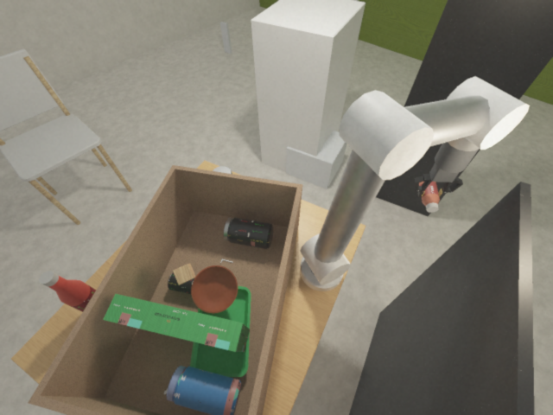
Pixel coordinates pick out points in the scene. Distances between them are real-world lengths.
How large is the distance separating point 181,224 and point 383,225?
4.349 ft

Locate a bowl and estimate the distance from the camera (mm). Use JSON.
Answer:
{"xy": [214, 289], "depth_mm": 720}

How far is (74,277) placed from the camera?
5.180ft

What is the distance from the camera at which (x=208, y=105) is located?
2.584 m

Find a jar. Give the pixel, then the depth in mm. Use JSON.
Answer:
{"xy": [204, 391], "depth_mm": 550}

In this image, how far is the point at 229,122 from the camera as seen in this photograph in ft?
7.951

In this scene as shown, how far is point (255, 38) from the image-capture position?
1388 mm

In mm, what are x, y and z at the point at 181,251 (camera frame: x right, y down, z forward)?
(-315, 144, 893)

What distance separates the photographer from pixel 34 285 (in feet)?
5.099

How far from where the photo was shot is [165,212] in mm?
801

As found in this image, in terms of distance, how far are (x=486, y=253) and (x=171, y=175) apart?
830mm

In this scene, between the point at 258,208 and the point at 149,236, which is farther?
the point at 258,208

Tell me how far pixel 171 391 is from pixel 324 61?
4.547 feet

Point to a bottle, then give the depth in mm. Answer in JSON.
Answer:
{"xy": [68, 290], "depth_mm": 648}

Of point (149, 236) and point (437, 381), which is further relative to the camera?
point (149, 236)

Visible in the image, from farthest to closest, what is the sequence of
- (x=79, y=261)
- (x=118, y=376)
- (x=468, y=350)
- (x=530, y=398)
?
(x=79, y=261), (x=118, y=376), (x=468, y=350), (x=530, y=398)

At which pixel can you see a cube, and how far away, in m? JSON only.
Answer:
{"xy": [184, 273], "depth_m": 0.675}

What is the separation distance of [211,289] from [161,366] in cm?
23.0

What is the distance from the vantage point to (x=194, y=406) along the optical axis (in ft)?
1.796

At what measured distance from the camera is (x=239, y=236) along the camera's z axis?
0.845 m

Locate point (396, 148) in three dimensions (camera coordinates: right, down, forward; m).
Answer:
(0.173, -0.085, 0.391)
